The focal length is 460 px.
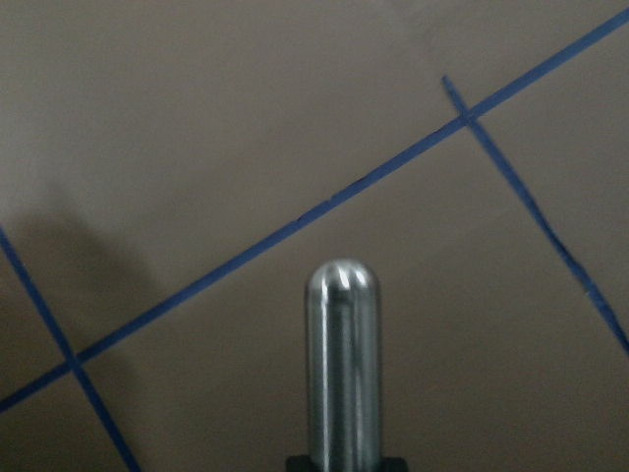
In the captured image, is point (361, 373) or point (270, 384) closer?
point (361, 373)

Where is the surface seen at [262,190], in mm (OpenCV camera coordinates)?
(-44, -41, 385)

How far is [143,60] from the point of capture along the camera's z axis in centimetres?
39.9

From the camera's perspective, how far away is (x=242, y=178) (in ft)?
1.270

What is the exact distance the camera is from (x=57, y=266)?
0.400 m

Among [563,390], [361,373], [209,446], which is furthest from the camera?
[209,446]

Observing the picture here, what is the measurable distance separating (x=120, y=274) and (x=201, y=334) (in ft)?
0.290

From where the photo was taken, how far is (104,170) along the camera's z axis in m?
0.399

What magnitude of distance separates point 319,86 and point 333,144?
5.1cm

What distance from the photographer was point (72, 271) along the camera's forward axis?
15.67 inches

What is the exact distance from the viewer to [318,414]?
137 mm

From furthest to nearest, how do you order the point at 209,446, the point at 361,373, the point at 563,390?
the point at 209,446
the point at 563,390
the point at 361,373

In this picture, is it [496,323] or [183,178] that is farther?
[183,178]

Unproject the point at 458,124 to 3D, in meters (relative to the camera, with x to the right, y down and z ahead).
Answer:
(0.117, -0.093, 0.372)

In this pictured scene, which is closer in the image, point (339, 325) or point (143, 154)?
point (339, 325)

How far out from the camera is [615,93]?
36.1cm

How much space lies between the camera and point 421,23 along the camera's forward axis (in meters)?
0.378

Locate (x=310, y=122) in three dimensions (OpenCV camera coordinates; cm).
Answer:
(-0.4, -9.8, 38.3)

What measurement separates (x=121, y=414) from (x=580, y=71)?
1.548ft

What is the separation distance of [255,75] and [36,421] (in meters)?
0.354

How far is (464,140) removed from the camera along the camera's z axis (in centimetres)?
37.1

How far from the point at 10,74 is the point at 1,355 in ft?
0.828

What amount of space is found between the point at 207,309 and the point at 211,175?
0.372 ft
